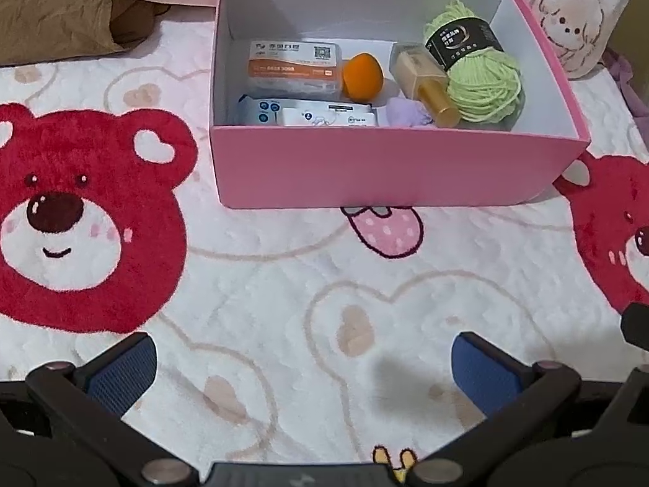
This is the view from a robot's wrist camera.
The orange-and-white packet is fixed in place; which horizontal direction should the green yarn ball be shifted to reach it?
Left.
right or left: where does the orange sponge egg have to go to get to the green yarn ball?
Right.
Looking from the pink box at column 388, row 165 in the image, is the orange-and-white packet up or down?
Up.
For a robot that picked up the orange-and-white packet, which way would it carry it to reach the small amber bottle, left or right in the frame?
Right.
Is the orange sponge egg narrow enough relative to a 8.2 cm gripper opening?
Yes.
